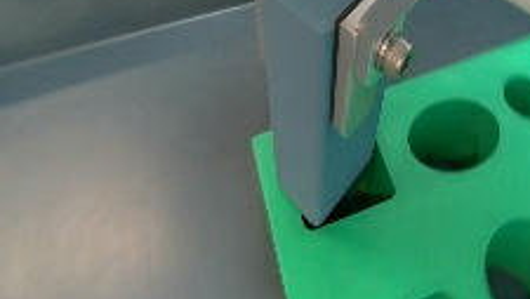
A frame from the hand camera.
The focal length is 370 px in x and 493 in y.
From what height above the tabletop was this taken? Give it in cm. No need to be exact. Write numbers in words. twenty-three centimetres
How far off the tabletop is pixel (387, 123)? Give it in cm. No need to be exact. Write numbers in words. five centimetres
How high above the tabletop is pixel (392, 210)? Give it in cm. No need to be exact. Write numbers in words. five centimetres
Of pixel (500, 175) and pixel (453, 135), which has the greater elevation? pixel (500, 175)
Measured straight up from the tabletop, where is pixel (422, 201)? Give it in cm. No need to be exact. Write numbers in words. five centimetres
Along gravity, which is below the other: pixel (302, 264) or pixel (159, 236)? pixel (159, 236)
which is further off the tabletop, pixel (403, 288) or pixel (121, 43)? pixel (403, 288)
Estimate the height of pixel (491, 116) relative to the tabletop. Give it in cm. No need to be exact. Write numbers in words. five centimetres
